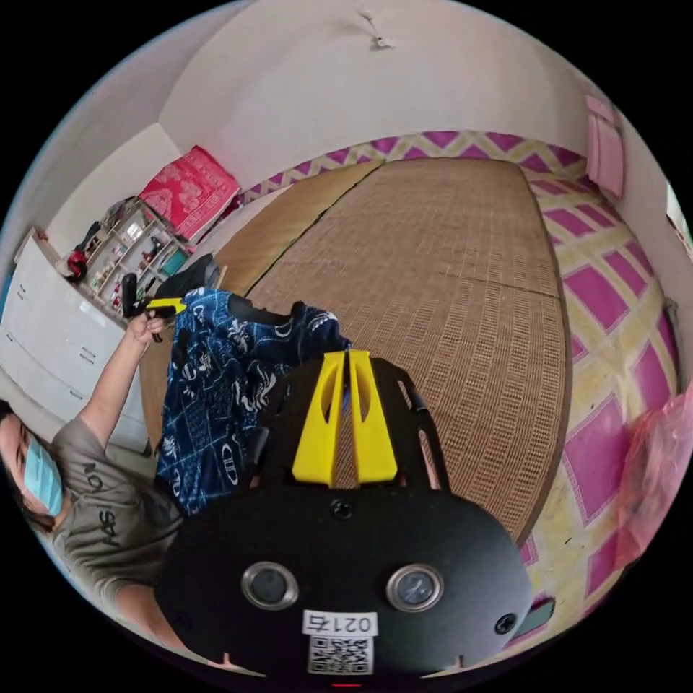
1. Work out how far the spot at pixel (406, 198) is from the camera's viewpoint.
[A] 52.0 cm
[B] 399.7 cm
[C] 202.5 cm
[D] 102.6 cm
A
2. What is the distance between the camera and the spot at pixel (393, 253)?
[A] 56.7 cm
[B] 40.1 cm
B
3. Which sits closer to the camera, the spot at pixel (377, 295) or the spot at pixel (484, 300), in this frame?
[A] the spot at pixel (377, 295)
[B] the spot at pixel (484, 300)
B
4. In the actual world, the spot at pixel (377, 295) is how far from the spot at pixel (406, 349)?
[A] 12.8 cm
[B] 20.2 cm
[C] 50.5 cm
[D] 31.9 cm
A
5. What is the distance between the camera and the spot at pixel (250, 238)?
[A] 728.8 cm
[B] 175.7 cm
[C] 86.2 cm
[D] 357.8 cm
C
6. For the spot at pixel (406, 349) and the spot at pixel (457, 205), whose distance to the camera is larger?
[A] the spot at pixel (457, 205)
[B] the spot at pixel (406, 349)
A
